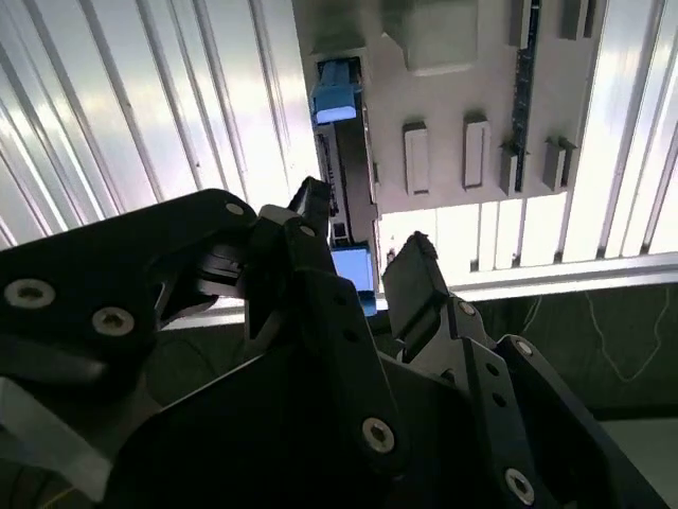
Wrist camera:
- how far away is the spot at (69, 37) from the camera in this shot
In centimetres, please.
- Around 30.7 cm.
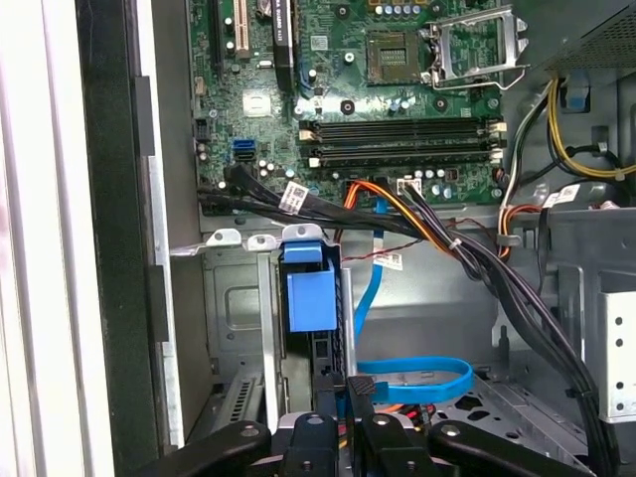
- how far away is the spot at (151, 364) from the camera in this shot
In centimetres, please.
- Around 15.9 cm.
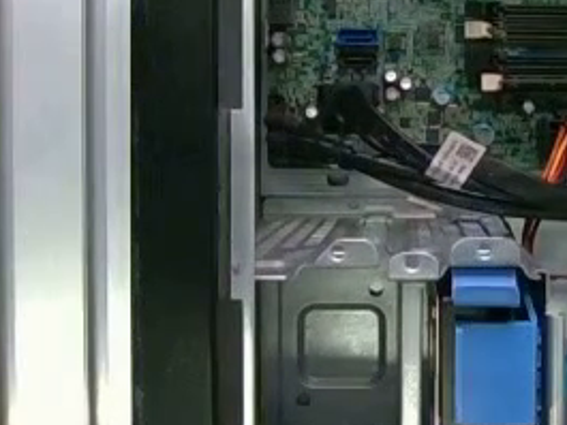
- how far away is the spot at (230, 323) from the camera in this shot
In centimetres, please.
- Around 20.6 cm.
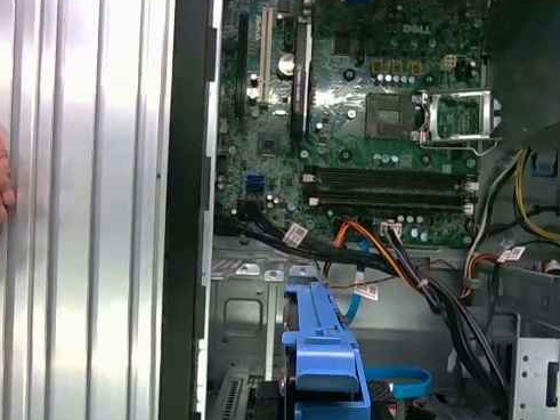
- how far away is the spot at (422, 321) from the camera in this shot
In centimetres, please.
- Around 43.5 cm.
